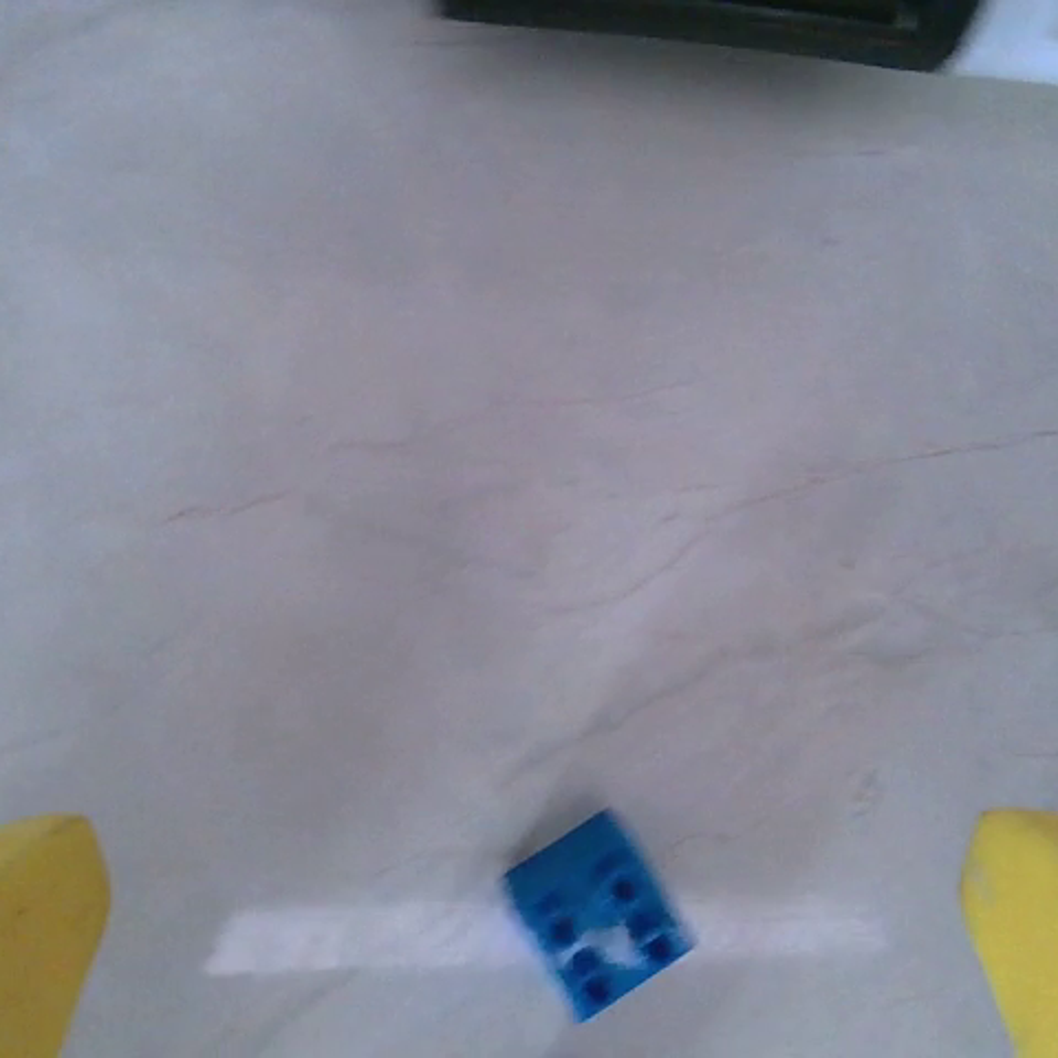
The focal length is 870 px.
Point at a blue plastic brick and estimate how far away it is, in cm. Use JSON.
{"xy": [594, 909], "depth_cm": 19.0}
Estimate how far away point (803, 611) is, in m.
0.220
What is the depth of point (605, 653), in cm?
21.3
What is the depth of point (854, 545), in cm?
22.3
